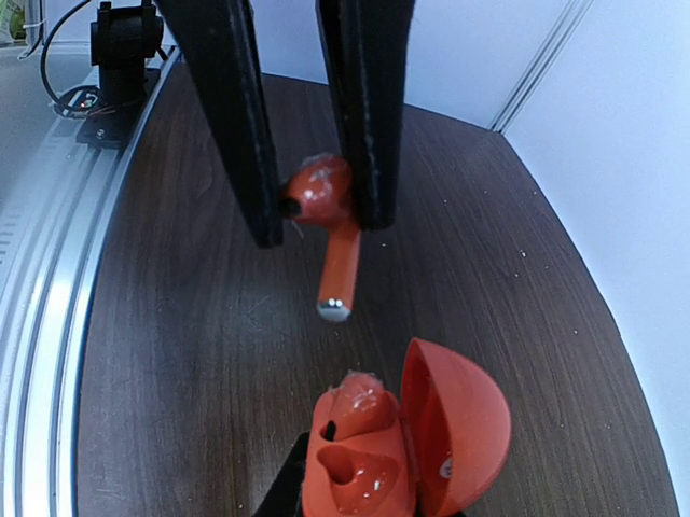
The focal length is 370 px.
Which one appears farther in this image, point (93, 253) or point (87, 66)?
point (87, 66)

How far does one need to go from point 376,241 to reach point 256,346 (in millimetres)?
184

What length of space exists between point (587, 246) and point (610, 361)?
23.7cm

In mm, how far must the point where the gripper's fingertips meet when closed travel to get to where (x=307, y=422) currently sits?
188

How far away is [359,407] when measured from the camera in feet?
0.244

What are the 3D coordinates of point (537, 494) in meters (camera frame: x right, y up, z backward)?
(0.186, -0.237, -0.276)

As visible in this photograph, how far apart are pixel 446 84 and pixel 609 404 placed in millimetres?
671

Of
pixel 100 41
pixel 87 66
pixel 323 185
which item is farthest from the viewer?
pixel 87 66

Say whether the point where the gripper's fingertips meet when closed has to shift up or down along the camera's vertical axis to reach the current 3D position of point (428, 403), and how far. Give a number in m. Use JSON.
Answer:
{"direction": "up", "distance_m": 0.025}

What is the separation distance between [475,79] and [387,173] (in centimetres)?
79.0

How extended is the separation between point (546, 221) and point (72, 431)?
2.316 ft

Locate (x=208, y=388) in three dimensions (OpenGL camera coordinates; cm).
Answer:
(-10.7, -10.0, -25.0)

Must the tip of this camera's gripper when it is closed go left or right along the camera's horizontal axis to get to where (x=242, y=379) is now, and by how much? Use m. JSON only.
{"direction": "left", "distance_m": 0.085}

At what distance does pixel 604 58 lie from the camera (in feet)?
1.720

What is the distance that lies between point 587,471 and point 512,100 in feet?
2.516

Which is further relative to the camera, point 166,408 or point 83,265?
point 83,265

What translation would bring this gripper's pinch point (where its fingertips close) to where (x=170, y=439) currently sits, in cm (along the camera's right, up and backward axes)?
(-12.9, -7.6, -12.4)

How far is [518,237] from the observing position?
0.521 m

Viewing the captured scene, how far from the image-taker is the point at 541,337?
16.10 inches

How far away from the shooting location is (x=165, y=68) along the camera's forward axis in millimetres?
482

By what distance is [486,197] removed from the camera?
55.5 cm

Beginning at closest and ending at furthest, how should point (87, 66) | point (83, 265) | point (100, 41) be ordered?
point (83, 265), point (100, 41), point (87, 66)

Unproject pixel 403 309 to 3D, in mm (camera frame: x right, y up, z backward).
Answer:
(54, -54, -362)

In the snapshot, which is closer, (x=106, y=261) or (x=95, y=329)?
(x=95, y=329)

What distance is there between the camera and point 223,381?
0.258 metres

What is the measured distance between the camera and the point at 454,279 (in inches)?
16.27

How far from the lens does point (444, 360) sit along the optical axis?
0.246 feet
